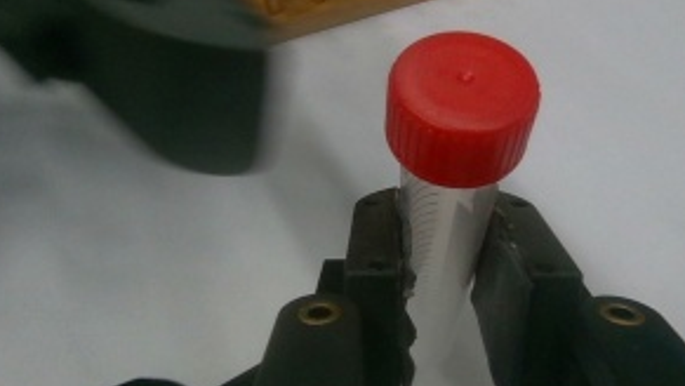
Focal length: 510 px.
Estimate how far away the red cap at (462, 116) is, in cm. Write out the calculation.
Actual size ~ 1.8 cm
Opposite edges: (462, 34), (462, 187)
Size in pixels = 187 - 34 = 153 px
Distance = focal length * actual size / size in pixels = 510 * 1.8 / 153 = 6.0 cm
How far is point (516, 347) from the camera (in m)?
0.077
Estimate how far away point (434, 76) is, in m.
0.056
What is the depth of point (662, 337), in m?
0.065
